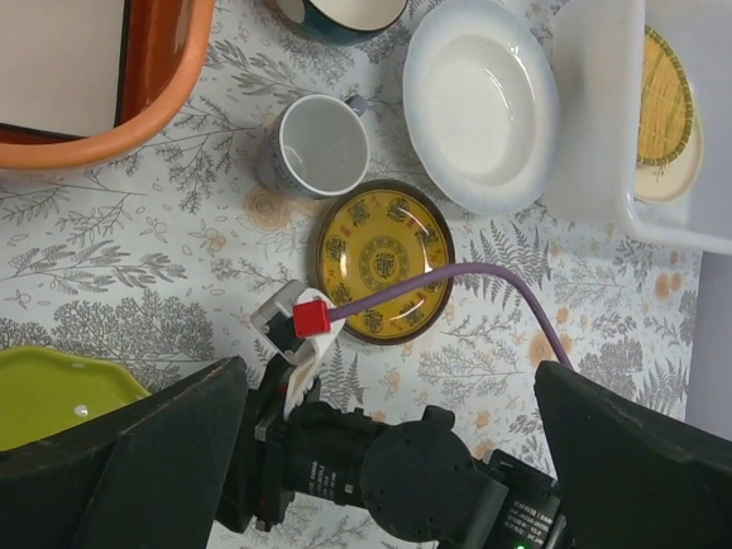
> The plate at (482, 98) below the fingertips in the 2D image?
no
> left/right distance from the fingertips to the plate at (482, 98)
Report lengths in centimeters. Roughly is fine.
right by 9 cm
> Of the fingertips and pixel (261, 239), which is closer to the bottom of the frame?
the fingertips
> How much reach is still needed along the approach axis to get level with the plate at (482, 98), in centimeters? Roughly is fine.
41 cm
